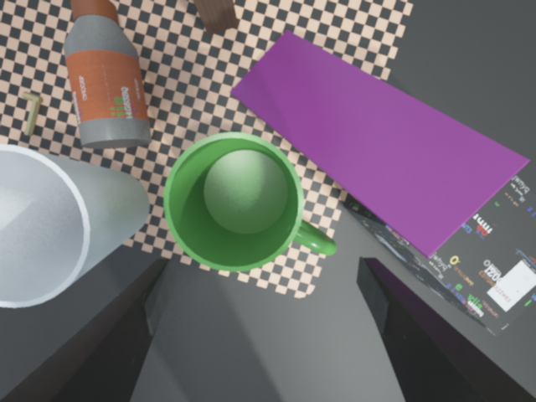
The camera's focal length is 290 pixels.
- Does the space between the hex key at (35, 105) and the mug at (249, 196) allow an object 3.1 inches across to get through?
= Yes.
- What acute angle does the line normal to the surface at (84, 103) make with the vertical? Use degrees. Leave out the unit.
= 18
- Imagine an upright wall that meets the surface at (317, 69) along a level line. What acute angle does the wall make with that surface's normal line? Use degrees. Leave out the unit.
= 33
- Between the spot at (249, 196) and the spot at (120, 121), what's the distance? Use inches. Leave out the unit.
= 4.5
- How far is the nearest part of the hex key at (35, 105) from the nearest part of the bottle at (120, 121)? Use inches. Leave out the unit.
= 1.9
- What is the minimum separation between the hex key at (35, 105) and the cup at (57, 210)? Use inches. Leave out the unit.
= 2.3
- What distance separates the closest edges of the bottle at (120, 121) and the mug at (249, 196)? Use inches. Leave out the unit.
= 1.8
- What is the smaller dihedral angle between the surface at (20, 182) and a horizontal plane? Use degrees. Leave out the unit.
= 83
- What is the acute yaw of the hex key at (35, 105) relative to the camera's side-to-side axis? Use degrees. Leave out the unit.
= 71
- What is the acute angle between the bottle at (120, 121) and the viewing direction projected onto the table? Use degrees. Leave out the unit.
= 7
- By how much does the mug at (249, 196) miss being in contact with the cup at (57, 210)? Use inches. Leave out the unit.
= 1.4
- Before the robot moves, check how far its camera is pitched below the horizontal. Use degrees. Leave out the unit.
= 84
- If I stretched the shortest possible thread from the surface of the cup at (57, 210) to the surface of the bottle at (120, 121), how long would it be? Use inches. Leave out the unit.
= 0.5
